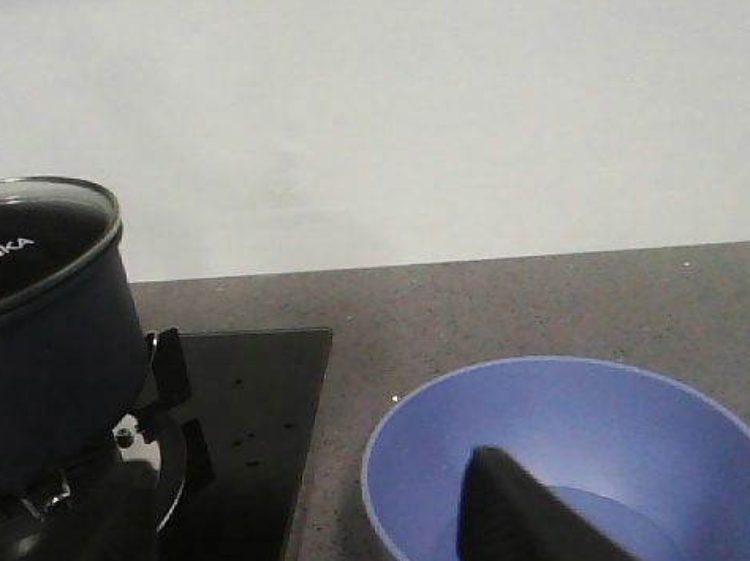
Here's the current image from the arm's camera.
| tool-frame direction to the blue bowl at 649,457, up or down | down |
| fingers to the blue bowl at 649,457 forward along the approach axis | 8 inches |
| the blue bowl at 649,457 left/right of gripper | right |
